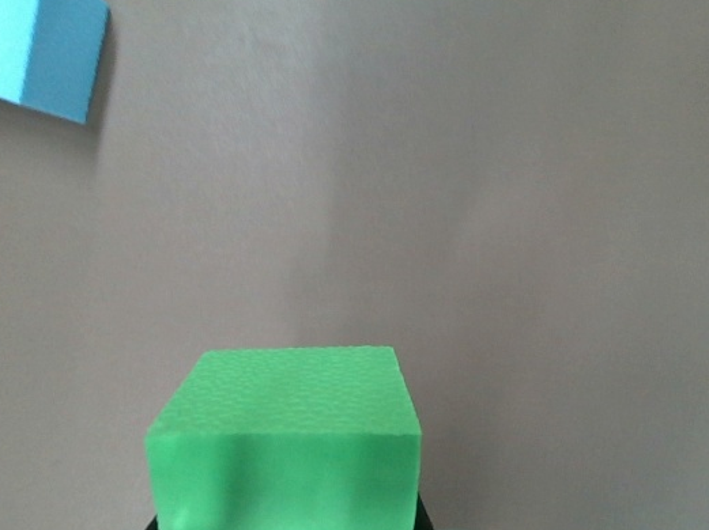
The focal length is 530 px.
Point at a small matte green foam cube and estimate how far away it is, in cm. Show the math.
Location: (283, 451)
Edges: (153, 489), (417, 489)
Span in the image = 417 - 153 = 264 px
Real span ~ 5.5 cm
Depth = focal length * real span / span in the image = 530 * 5.5 / 264 = 11.0 cm
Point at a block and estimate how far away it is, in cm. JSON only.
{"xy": [21, 41], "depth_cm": 21.4}
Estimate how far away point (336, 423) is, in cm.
11.0
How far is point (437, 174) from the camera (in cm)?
27.7
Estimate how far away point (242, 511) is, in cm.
11.0
